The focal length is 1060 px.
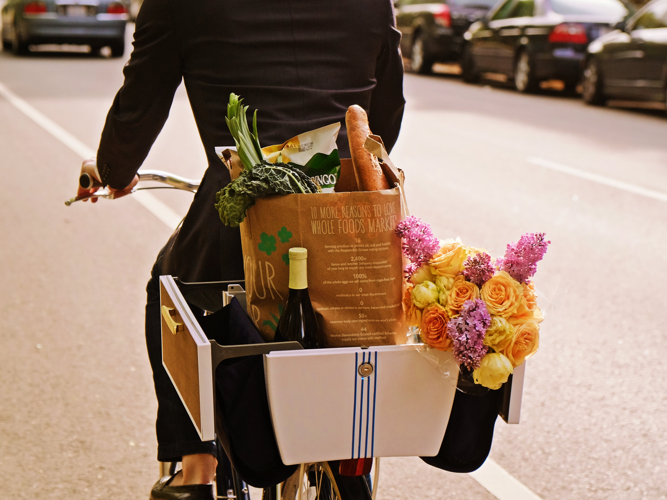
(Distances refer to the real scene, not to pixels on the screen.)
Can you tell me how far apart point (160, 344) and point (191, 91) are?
0.74 m

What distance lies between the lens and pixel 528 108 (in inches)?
583

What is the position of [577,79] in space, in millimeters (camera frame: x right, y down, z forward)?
(3806, -2665, 16596)

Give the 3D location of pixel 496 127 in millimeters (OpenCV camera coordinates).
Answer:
(1933, -1450, 12604)

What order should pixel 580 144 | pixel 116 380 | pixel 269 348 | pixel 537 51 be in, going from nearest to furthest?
pixel 269 348 → pixel 116 380 → pixel 580 144 → pixel 537 51

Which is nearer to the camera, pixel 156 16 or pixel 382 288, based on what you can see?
pixel 382 288

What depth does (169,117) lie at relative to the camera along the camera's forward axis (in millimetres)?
13558

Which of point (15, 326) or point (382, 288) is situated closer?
point (382, 288)

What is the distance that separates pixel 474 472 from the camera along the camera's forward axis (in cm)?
390

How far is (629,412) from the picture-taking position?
173 inches

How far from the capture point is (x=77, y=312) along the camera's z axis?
560 cm

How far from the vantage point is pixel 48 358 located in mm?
4926

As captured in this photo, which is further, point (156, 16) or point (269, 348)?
point (156, 16)

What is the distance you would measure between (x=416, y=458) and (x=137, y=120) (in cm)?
208

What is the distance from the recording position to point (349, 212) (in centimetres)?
187

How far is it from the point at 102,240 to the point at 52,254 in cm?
46

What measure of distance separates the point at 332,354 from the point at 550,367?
324 centimetres

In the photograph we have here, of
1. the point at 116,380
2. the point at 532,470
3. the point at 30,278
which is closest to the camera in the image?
the point at 532,470

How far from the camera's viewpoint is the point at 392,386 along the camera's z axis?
190 centimetres

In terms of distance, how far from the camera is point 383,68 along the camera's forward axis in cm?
265

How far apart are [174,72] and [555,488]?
6.93 ft

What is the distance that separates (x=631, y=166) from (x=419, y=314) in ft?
28.0

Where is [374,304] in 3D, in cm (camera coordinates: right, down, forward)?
(7, 10, 194)
